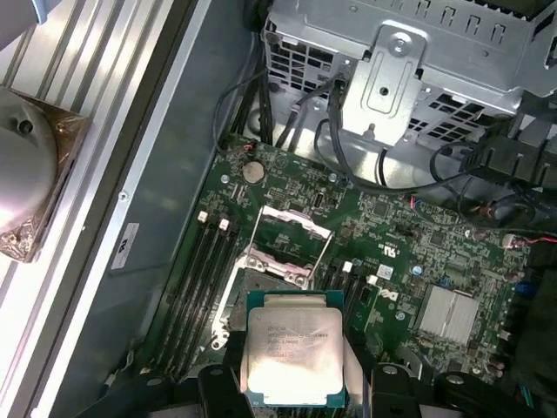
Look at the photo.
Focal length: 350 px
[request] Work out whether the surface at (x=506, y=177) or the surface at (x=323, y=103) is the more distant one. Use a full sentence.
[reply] Between the surface at (x=506, y=177) and the surface at (x=323, y=103), the greater distance from the camera belongs to the surface at (x=323, y=103).
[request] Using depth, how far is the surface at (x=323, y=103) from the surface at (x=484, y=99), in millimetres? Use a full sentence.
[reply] The straight-line distance between the surface at (x=323, y=103) and the surface at (x=484, y=99) is 142 millimetres.
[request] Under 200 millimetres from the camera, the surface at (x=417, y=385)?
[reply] Yes.
